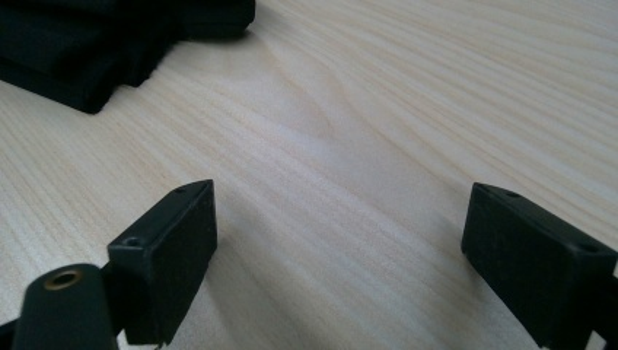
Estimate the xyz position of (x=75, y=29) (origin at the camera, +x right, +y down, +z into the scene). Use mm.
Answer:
(-94, -58, 126)

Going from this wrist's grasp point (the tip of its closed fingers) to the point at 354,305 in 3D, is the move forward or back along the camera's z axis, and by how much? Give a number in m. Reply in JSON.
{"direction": "back", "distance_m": 0.018}

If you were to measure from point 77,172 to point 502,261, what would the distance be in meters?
0.139

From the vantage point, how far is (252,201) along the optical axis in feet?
0.365

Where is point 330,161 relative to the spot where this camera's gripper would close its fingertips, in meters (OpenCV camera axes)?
(-0.001, -0.012, 0.007)

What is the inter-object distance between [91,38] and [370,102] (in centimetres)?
11.7

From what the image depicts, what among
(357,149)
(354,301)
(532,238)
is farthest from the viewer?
(357,149)

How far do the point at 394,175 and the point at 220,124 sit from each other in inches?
2.79

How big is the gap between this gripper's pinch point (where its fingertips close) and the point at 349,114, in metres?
0.037

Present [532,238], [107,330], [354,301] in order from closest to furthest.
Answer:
[107,330], [532,238], [354,301]

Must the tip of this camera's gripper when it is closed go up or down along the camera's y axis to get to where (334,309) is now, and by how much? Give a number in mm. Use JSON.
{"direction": "down", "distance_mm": 34}

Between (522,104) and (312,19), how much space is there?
0.105 m

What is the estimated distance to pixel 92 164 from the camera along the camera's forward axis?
0.118m

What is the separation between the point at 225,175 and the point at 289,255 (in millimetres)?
38

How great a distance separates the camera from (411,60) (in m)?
0.146

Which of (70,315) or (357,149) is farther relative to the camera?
(357,149)

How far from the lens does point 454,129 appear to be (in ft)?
0.418

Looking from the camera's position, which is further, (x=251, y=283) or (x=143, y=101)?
(x=143, y=101)

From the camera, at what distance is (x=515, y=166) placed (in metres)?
0.119

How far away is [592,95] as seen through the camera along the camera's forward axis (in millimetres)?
136

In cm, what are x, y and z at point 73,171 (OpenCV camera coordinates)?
(-8.7, -0.1, 11.7)

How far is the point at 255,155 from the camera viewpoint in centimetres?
12.1

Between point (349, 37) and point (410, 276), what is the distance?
114 millimetres

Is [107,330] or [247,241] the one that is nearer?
[107,330]

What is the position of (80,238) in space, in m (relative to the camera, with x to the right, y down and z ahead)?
(-0.076, 0.021, 0.104)

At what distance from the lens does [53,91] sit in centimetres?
13.0

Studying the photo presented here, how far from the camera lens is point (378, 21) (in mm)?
160
